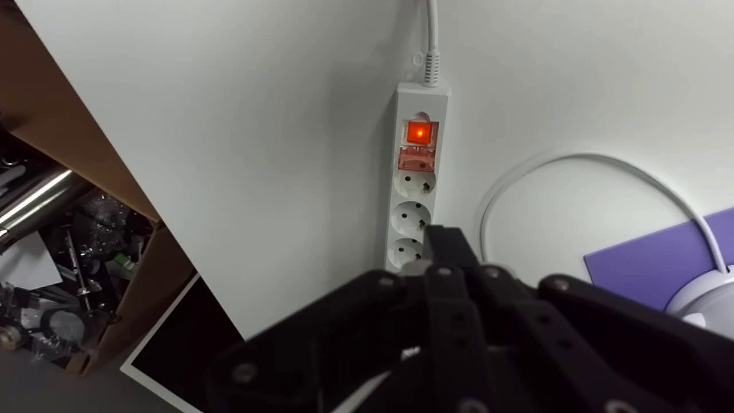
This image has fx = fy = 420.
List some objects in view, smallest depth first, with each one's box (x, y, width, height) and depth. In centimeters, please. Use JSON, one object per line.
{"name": "white power strip", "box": [385, 83, 65, 189], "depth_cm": 37.3}
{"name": "white round device", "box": [665, 267, 69, 72], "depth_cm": 43.8}
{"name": "purple sheet", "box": [584, 208, 150, 102], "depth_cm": 45.6}
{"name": "metal tube", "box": [0, 166, 93, 88], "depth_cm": 78.1}
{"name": "cardboard box", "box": [0, 0, 194, 375], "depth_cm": 78.6}
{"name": "clear plastic bag", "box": [32, 309, 76, 52], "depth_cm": 94.8}
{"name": "clear plastic bag", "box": [73, 191, 58, 71], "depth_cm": 96.0}

